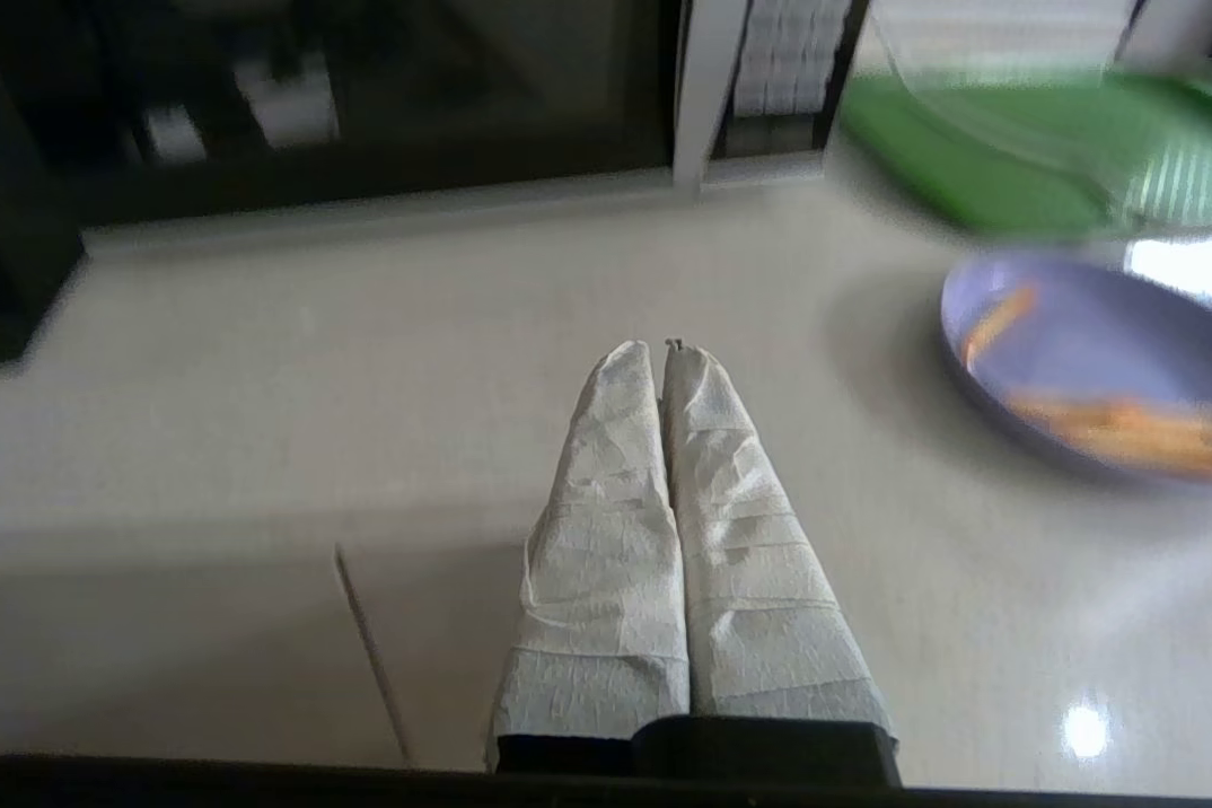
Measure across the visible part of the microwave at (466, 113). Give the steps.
Actual span ≈ 49.0 cm
Endpoints: (19, 113), (834, 113)
Span in pixels = 834 - 19 = 815 px
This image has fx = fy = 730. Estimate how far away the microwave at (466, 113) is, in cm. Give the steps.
Distance from the camera = focal length * actual span / span in pixels = 730 * 49.0 / 815 = 43.9 cm
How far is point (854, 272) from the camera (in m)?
0.466
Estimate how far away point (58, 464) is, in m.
0.337
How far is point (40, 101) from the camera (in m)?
0.376
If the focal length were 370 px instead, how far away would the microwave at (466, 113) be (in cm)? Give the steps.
Distance from the camera = focal length * actual span / span in pixels = 370 * 49.0 / 815 = 22.2 cm
